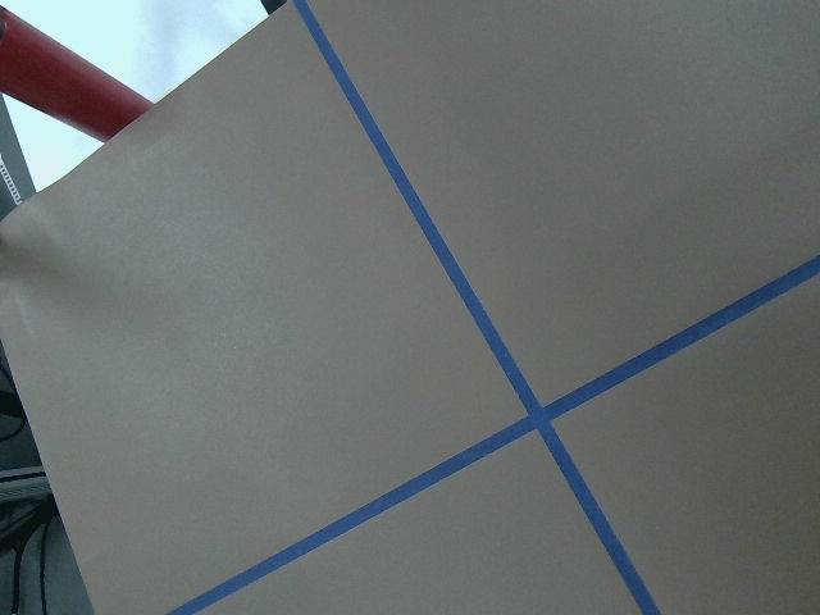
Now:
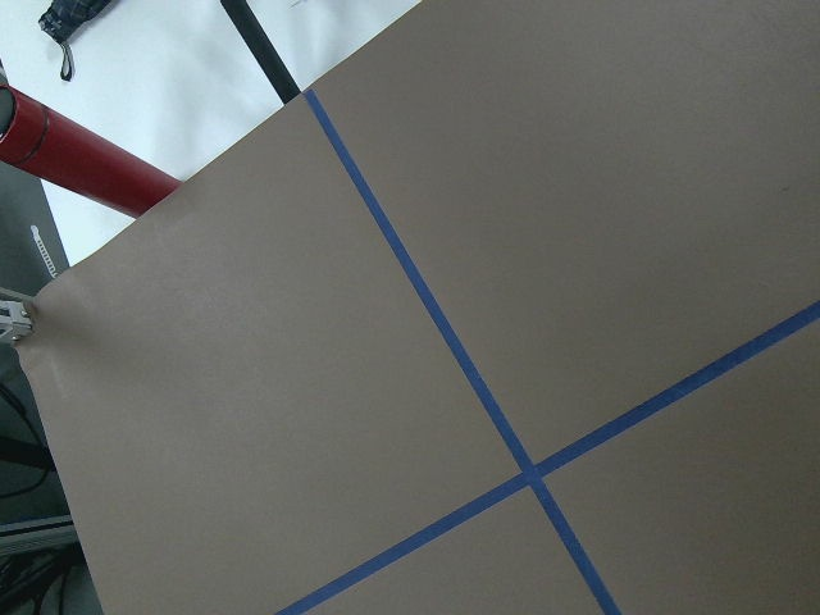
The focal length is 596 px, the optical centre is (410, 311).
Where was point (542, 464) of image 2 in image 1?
[551, 406]
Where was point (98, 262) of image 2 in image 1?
[65, 188]
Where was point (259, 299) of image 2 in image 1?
[243, 228]
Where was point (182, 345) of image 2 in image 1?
[159, 278]
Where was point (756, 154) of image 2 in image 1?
[799, 68]
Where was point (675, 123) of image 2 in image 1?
[710, 33]
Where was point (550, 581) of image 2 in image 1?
[557, 529]
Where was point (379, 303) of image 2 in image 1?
[375, 232]
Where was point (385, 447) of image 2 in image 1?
[380, 388]
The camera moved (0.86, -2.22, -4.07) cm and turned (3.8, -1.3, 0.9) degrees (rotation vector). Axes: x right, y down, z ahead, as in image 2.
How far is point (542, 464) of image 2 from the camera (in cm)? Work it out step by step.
In image 1: (551, 406)
Lens distortion: small
With the camera's turn undone = (551, 406) rotated by (-3.8, 1.3, -0.9) degrees = (569, 445)
Parallax in x = 569 - 542 = 27 px
Pixels from centre = 569 - 410 = 159 px
Depth = (focal length * move right - pixels from centre * move ahead) / parallax = (596 * 0.86 - 159 * (-4.07)) / 27 = (512.56 - (-647.13)) / 27 = 1159.69 / 27 = 43.0 cm
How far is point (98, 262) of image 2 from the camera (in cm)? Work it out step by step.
In image 1: (65, 188)
Lens distortion: small
With the camera's turn undone = (65, 188) rotated by (-3.8, 1.3, -0.9) degrees = (85, 235)
Parallax in y = 235 - 262 = -27 px
Pixels from centre = 235 - 311 = -76 px
Depth = (focal length * move down - pixels from centre * move ahead) / parallax = (596 * (-2.22) - (-76) * (-4.07)) / (-27) = (-1323.12 - 309.32) / (-27) = -1632.44 / (-27) = 60.5 cm
